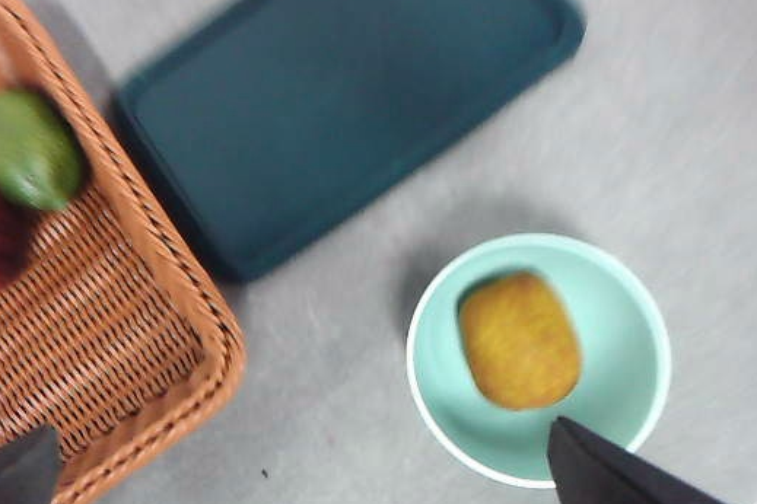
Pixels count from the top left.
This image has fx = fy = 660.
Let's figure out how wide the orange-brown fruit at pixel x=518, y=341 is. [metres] Probably around 0.054 metres.
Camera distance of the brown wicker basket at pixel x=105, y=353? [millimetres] Estimated at 410 millimetres.
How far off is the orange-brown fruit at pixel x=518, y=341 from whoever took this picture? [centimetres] Its depth is about 33.3 centimetres.
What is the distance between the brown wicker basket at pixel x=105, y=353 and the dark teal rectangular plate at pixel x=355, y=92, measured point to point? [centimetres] 22.4 centimetres
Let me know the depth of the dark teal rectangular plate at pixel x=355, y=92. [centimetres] I'd say 41.0 centimetres.
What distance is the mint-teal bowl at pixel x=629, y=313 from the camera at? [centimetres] Roughly 33.8 centimetres.
